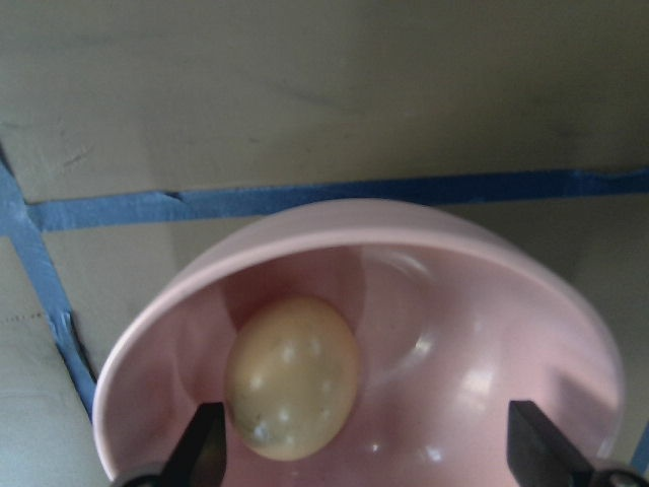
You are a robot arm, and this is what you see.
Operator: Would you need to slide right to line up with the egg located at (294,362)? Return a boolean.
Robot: false
